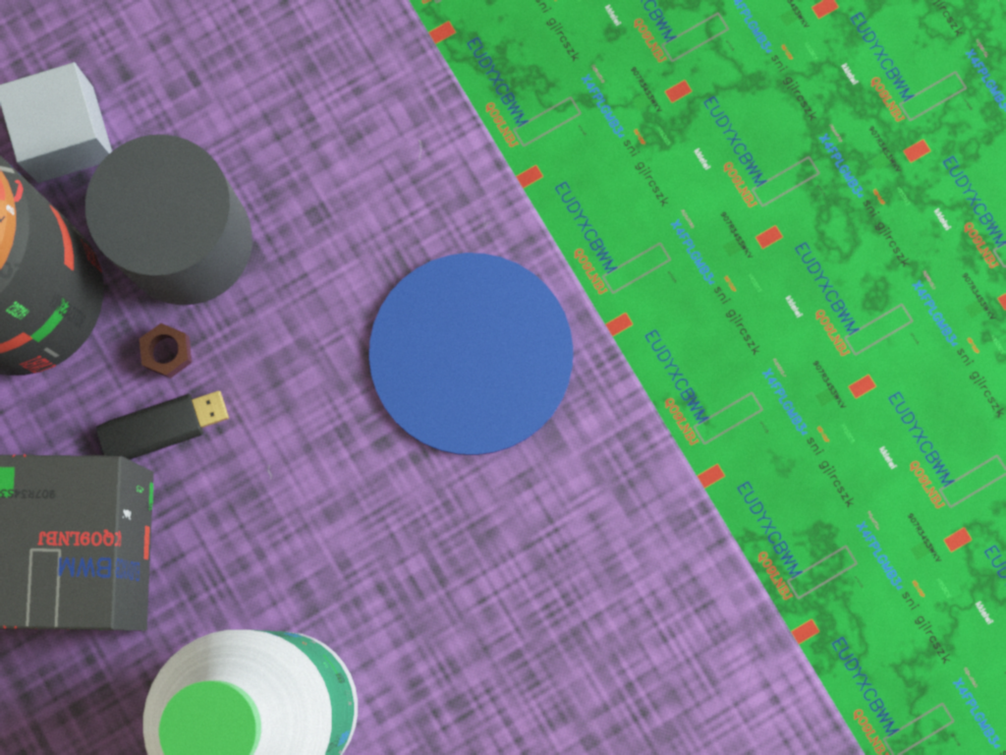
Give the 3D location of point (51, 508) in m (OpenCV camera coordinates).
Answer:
(-0.171, 0.050, 0.675)

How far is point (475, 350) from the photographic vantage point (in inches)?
29.32

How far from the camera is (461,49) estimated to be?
1650mm

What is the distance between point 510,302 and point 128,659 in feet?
0.71

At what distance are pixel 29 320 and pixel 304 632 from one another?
0.558ft

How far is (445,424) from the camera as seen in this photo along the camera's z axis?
740mm

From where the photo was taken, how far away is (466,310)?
0.75 meters

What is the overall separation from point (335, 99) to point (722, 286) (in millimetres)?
895

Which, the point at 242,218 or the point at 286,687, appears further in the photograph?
the point at 242,218

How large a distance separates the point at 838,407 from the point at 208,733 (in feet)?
3.70

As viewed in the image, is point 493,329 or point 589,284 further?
point 589,284

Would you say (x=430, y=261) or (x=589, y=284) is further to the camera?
(x=589, y=284)

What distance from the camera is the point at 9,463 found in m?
0.68

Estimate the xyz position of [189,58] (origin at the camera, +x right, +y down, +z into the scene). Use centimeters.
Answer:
(-13.5, -13.8, 76.8)

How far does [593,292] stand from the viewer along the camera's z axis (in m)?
1.62

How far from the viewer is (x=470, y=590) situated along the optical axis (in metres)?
0.73

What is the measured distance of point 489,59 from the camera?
164.8 centimetres

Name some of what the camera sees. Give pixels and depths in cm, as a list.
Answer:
- cylinder [169, 219]: 69.4 cm
- nut [154, 339]: 74.3 cm
